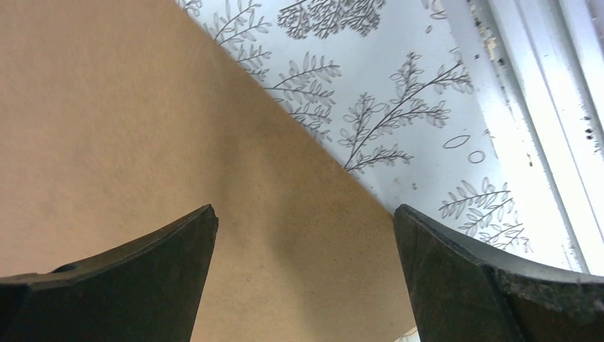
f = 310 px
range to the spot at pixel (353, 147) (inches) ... 5.9
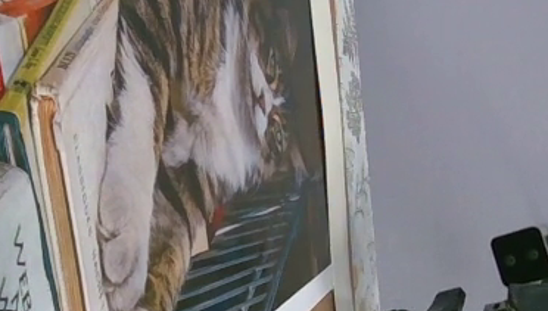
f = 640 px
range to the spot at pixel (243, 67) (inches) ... 12.0
